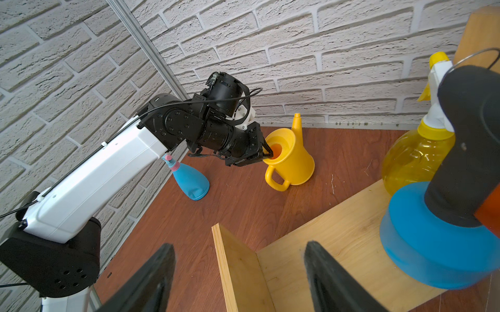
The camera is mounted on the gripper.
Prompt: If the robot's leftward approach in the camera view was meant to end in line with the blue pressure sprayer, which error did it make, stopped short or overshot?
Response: overshot

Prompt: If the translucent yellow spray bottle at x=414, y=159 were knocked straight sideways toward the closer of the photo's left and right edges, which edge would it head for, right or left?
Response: right

